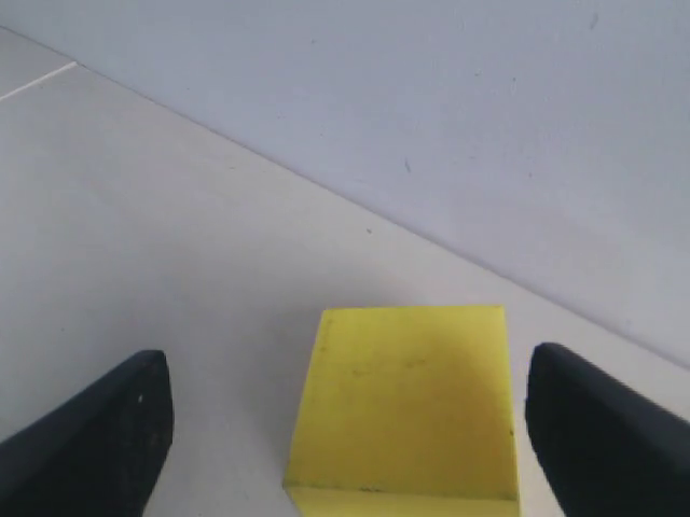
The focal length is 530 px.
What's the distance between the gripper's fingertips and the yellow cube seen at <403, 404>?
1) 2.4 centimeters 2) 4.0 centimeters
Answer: 1) 2.4 centimeters
